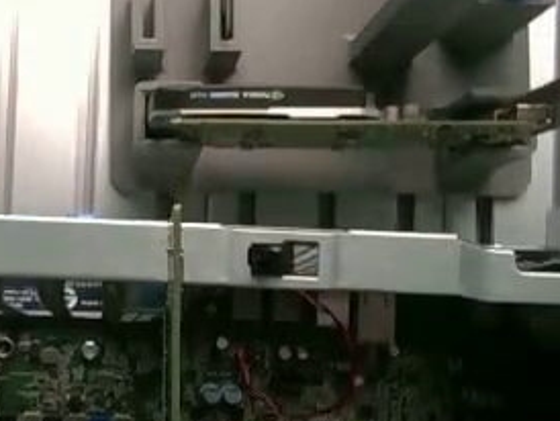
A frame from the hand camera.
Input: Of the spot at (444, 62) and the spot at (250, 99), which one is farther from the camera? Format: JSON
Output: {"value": "spot at (444, 62)"}
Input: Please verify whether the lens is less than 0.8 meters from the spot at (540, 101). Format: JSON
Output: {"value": true}
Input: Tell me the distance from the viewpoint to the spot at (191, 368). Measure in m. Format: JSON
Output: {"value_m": 0.366}
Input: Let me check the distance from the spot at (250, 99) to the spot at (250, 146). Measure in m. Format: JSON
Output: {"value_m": 0.028}
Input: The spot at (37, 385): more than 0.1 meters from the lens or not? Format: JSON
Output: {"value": true}
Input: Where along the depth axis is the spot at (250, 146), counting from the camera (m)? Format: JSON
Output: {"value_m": 0.352}
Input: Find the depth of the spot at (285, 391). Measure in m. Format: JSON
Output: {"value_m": 0.374}
